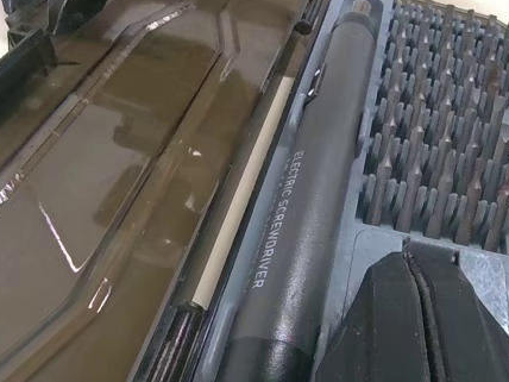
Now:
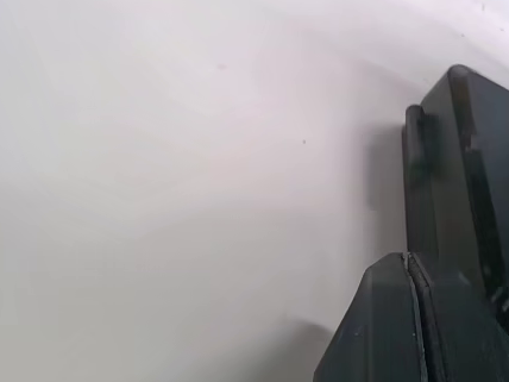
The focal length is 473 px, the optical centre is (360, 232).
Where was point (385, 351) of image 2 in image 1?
on the gripper
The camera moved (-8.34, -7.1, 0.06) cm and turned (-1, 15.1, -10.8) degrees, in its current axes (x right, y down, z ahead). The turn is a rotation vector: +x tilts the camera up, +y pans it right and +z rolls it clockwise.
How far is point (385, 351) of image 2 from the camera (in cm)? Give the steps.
Match in image 1: it moves with the camera, so can't triangulate
Depth by eye ≈ 6.3 cm
